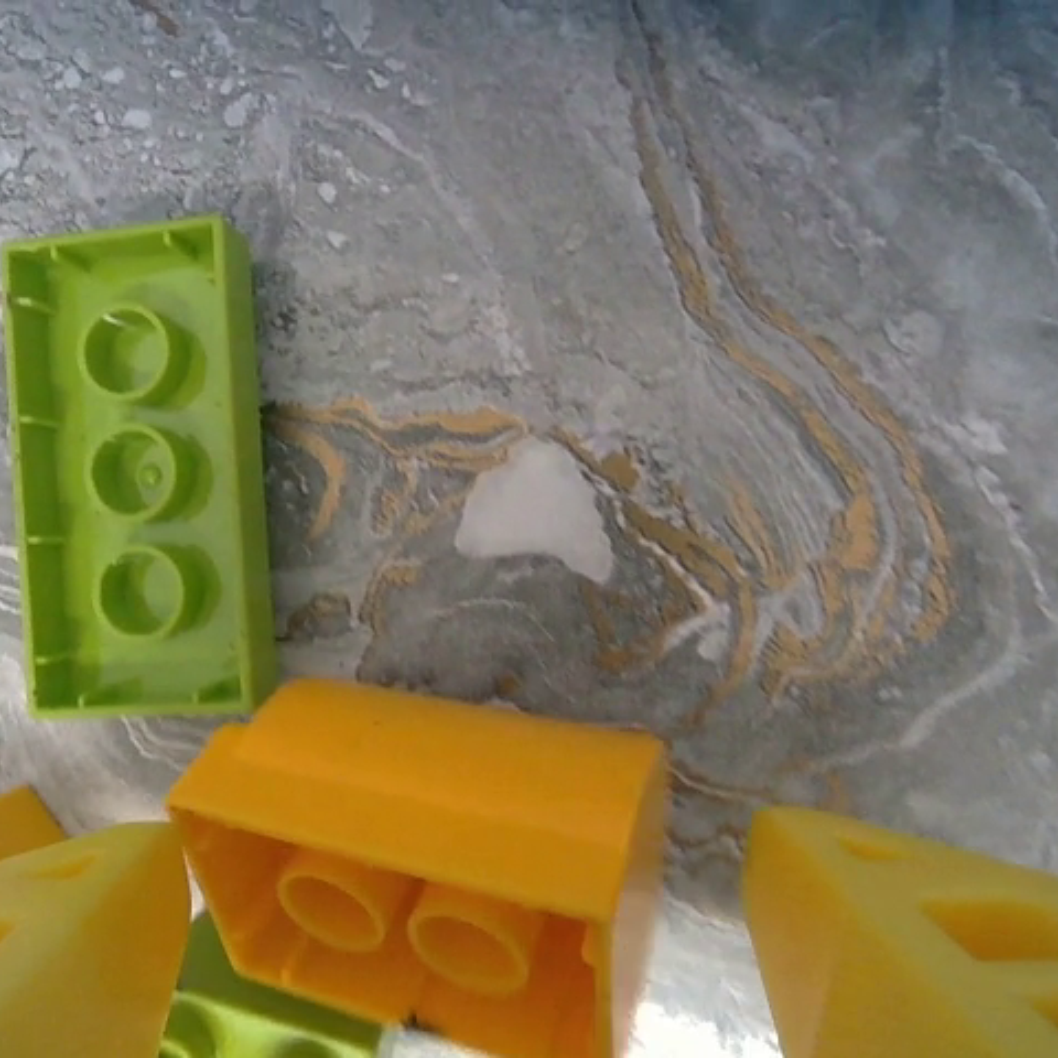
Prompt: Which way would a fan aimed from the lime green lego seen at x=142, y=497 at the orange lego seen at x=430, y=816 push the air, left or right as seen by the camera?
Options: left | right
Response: right

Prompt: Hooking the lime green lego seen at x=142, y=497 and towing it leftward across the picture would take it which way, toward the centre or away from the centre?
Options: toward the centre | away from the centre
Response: away from the centre

